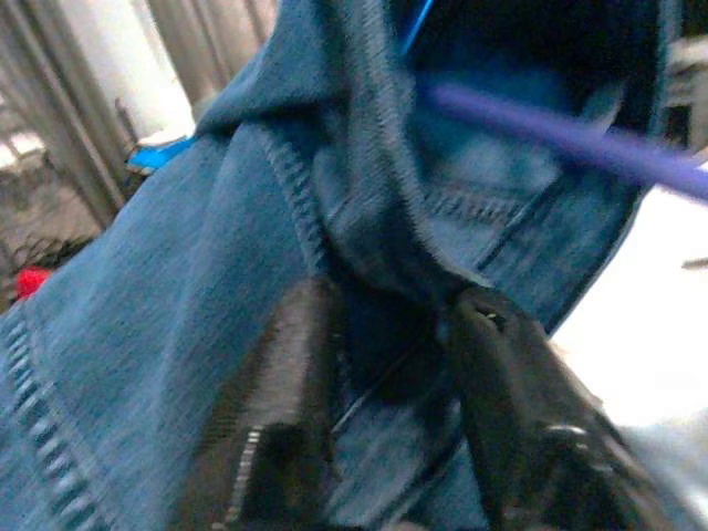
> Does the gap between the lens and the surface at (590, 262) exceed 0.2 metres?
no
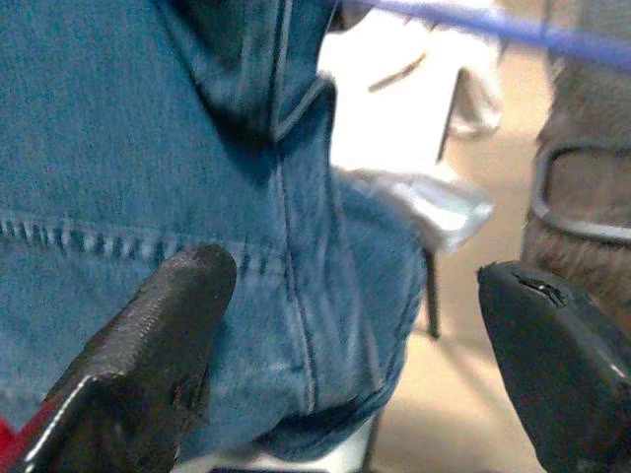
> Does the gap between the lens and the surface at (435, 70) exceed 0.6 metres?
no
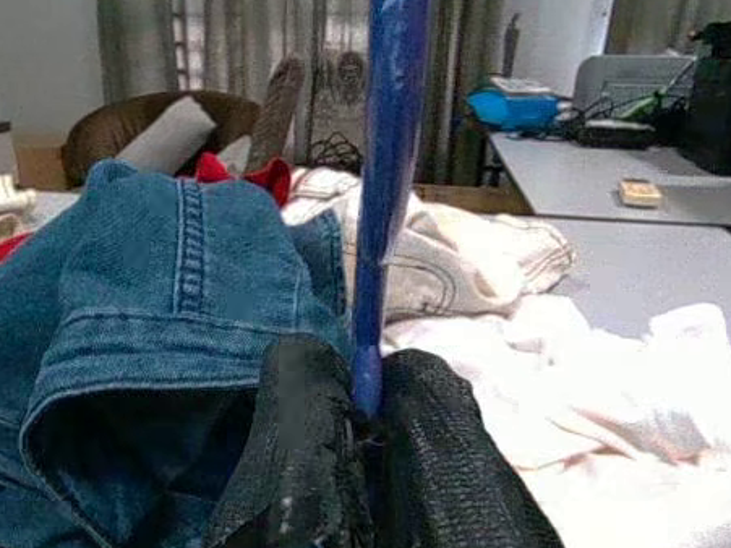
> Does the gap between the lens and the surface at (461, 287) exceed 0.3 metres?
yes
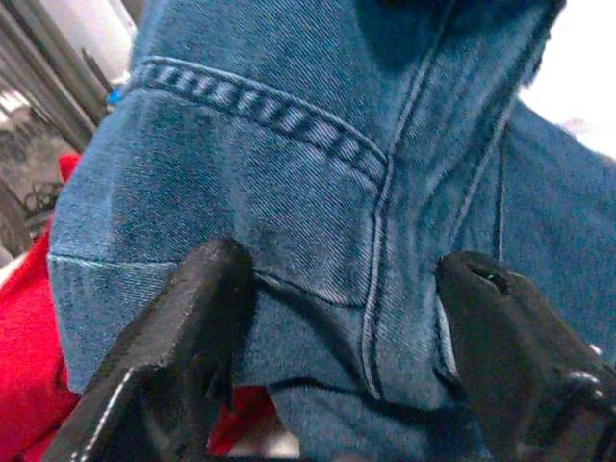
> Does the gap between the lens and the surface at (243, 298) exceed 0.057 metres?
yes
